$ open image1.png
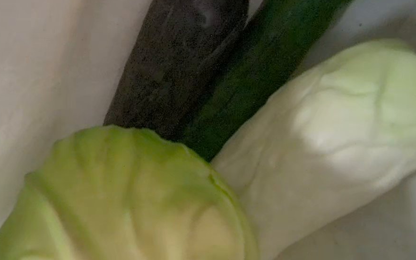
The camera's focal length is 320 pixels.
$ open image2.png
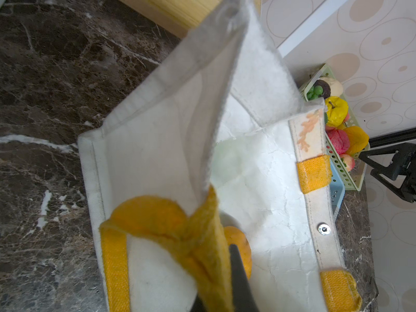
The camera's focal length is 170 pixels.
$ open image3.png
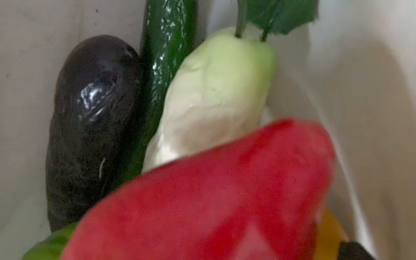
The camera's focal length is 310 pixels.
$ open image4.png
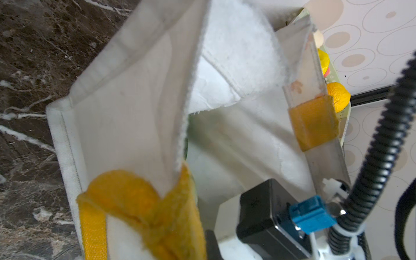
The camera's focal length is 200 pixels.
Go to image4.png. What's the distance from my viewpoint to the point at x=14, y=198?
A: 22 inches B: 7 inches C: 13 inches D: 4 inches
B
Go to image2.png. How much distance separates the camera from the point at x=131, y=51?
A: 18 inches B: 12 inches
B
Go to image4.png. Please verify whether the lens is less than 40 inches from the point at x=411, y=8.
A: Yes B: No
A
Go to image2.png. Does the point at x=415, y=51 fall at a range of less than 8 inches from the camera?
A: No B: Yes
A
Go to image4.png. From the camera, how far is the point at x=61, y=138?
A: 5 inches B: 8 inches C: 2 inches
B
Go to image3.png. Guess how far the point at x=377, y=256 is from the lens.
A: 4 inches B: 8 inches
A
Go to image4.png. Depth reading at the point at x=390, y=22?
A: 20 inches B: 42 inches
A
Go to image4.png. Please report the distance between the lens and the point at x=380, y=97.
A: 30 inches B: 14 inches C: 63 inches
A
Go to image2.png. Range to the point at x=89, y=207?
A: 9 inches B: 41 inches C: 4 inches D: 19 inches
A
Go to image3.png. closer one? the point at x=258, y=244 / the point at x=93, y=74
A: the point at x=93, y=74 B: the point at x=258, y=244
B
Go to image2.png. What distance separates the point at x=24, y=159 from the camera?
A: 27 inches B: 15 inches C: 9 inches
C
